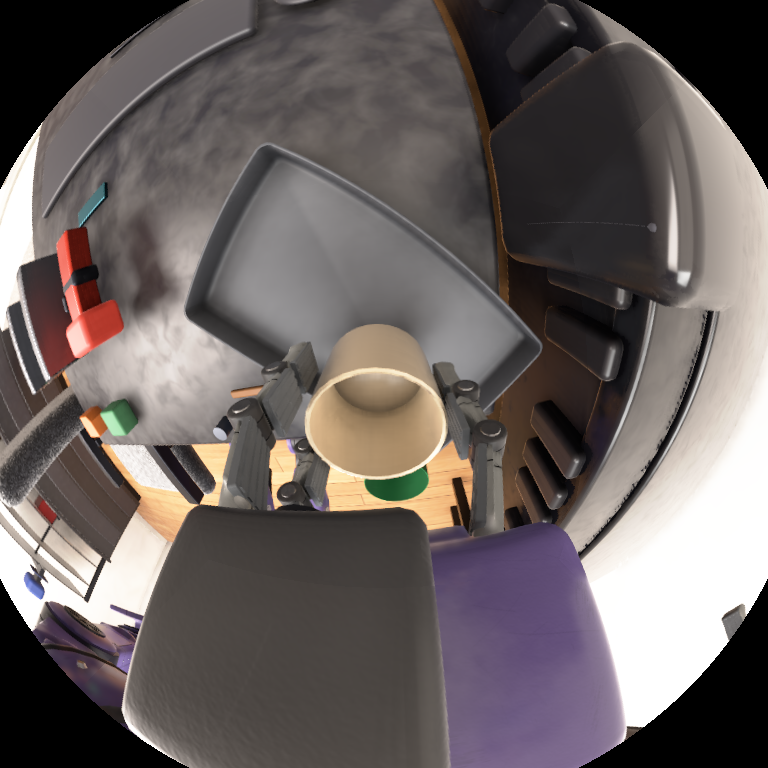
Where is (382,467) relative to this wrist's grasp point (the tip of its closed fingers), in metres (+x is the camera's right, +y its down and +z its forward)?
(0.003, 0.043, 0.004)

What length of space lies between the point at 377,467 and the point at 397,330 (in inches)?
3.56

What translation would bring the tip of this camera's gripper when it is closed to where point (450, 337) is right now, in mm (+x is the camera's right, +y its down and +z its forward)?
(63, -51, 71)

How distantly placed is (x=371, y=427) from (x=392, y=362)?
83 millimetres

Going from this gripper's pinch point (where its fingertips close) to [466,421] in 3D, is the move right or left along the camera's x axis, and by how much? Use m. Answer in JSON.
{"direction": "right", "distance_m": 0.040}

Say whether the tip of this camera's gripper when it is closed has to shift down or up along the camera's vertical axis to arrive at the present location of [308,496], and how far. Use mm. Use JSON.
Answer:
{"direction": "down", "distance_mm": 55}

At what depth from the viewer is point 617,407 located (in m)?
0.14

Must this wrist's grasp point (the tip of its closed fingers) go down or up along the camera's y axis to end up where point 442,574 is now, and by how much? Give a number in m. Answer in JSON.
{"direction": "down", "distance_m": 0.021}

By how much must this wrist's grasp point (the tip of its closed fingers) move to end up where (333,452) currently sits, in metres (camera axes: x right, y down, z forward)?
(-0.027, 0.032, -0.001)

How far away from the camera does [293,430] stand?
0.29 meters

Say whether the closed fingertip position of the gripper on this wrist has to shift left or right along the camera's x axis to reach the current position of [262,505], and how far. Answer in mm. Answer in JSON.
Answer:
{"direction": "left", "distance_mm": 35}

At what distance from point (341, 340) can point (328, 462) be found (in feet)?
0.26

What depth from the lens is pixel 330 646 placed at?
0.040 ft

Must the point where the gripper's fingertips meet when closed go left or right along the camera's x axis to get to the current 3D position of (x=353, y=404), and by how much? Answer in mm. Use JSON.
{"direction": "left", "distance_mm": 21}

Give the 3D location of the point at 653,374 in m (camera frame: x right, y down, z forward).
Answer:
(0.201, -0.007, 0.118)

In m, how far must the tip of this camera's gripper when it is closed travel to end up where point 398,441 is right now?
0.04

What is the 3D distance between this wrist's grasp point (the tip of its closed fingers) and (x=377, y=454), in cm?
4.0

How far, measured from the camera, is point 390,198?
17.6 centimetres

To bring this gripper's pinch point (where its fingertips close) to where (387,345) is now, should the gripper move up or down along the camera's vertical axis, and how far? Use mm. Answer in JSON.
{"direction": "up", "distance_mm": 30}

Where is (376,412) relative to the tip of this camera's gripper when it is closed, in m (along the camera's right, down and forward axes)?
(-0.003, 0.014, 0.056)
